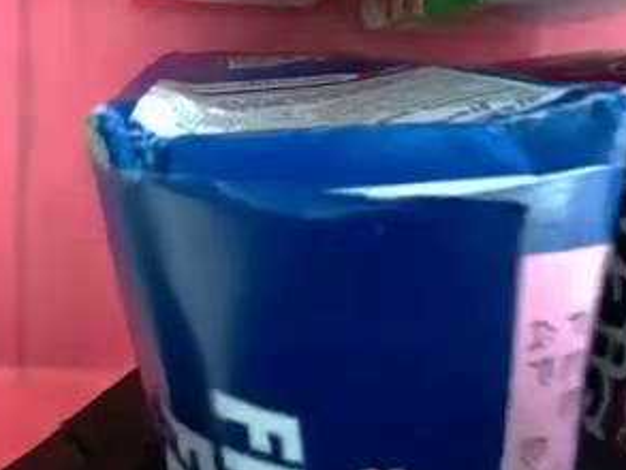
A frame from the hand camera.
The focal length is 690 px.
The surface at (75, 110) is how far from the camera? No need to be exact.
approx. 0.16 metres
Q: distance between the surface at (257, 263) and the surface at (95, 67)? No need to be exact.
approx. 0.13 metres
Is the surface at (257, 263) or the surface at (50, 171) the nearer one?
the surface at (257, 263)
